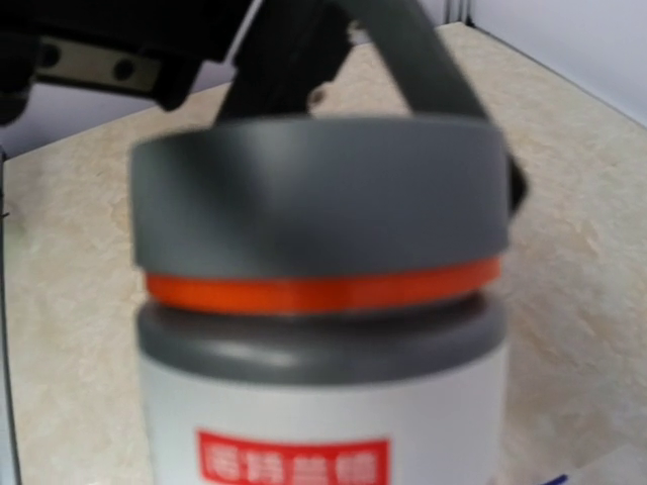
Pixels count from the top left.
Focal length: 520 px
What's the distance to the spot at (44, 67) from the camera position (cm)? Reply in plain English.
Its depth is about 10.2 cm.
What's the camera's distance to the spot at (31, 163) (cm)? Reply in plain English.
About 58.4 cm.
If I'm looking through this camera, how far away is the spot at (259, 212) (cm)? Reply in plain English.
Close to 4.7 cm.
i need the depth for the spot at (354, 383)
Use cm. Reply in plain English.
Somewhere near 4.7 cm.
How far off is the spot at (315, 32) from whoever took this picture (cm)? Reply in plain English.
The camera is 10.8 cm from the spot at (315, 32).
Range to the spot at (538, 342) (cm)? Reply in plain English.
About 36.1 cm from the camera.
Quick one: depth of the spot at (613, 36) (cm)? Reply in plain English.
The camera is 57.5 cm from the spot at (613, 36).
